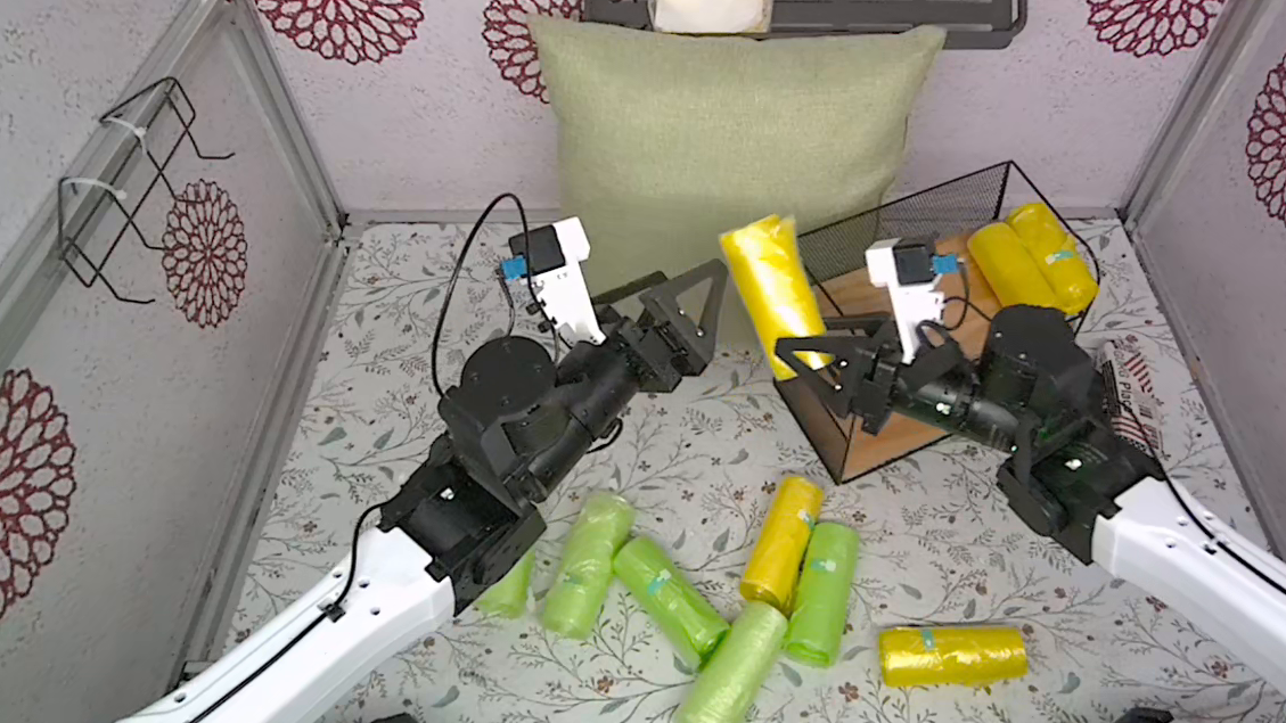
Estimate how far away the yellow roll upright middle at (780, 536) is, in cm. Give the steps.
Endpoints: (761, 596), (800, 476)
Physical size ≈ 13.5 cm
Size in pixels = √((800 - 761)² + (596 - 476)²) = 126 px
Focal length ≈ 850 px
Depth = focal length · physical size / size in pixels = 850 · 13.5 / 126 = 91.1 cm
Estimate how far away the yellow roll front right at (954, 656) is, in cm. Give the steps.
Endpoints: (882, 656), (1026, 656)
Physical size ≈ 13.6 cm
Size in pixels = 1026 - 882 = 144 px
Depth = focal length · physical size / size in pixels = 850 · 13.6 / 144 = 80.3 cm
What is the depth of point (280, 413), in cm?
106.5
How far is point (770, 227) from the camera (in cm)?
68.1
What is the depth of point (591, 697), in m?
0.82
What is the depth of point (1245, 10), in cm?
99.7
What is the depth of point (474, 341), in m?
1.10
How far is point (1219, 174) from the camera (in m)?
1.10
